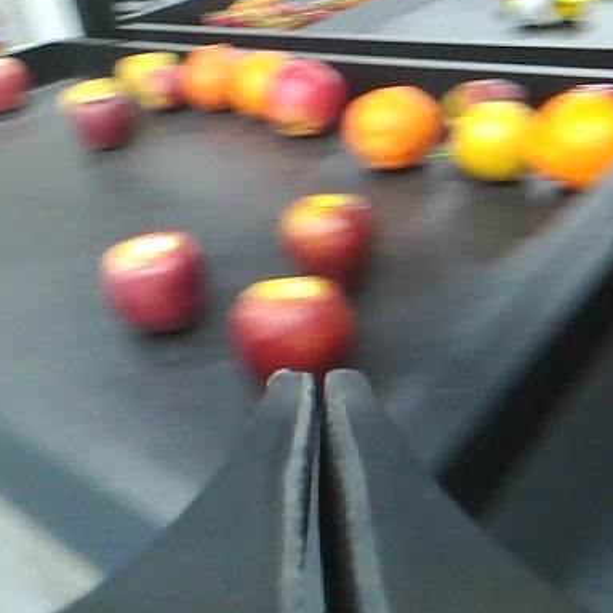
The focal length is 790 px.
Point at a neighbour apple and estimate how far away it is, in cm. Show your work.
Pixel: (151, 272)
Edge pixels: (149, 233), (156, 332)
Apparent span = √((156 - 149)² + (332 - 233)²) = 99 px
Physical span ≈ 8.1 cm
Depth = focal length × physical span / apparent span = 790 × 8.1 / 99 = 64.6 cm
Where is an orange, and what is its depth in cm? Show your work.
Pixel: (392, 125)
Edge pixels: (386, 89), (397, 166)
Apparent span = √((397 - 386)² + (166 - 89)²) = 78 px
Physical span ≈ 8.8 cm
Depth = focal length × physical span / apparent span = 790 × 8.8 / 78 = 89.1 cm
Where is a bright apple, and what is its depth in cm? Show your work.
Pixel: (293, 322)
Edge pixels: (233, 331), (354, 324)
Apparent span = √((354 - 233)² + (331 - 324)²) = 121 px
Physical span ≈ 8.2 cm
Depth = focal length × physical span / apparent span = 790 × 8.2 / 121 = 53.5 cm
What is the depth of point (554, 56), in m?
1.033
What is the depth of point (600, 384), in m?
0.510
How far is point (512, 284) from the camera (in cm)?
52.7
